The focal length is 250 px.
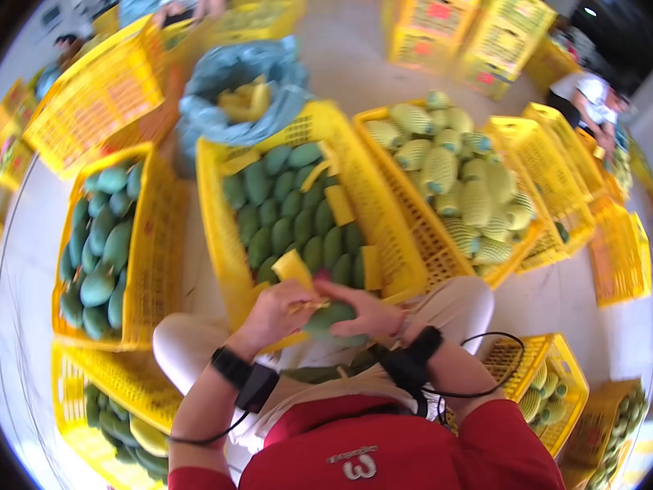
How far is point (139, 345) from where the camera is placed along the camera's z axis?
453 mm

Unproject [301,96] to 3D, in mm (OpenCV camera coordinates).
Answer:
(-66, -368, 542)

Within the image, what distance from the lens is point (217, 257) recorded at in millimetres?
500

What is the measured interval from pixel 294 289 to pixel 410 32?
1.640 m

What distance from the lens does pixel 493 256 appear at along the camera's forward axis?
1.775 ft

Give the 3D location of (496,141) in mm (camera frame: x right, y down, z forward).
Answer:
(645, -401, 734)

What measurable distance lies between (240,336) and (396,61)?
1722 millimetres

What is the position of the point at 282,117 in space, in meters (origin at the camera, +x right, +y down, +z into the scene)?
(-0.108, -0.306, 0.541)

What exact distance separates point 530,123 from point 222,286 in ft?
5.035

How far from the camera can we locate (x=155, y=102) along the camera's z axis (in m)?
0.615

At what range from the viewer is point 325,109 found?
2.238 feet

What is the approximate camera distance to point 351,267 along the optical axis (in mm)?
743

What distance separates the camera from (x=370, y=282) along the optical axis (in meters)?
0.721

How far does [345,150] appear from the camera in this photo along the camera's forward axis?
704 mm

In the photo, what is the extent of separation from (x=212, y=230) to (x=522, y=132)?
1.437 metres

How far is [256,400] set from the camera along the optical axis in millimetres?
252

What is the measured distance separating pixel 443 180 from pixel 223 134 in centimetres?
54.2
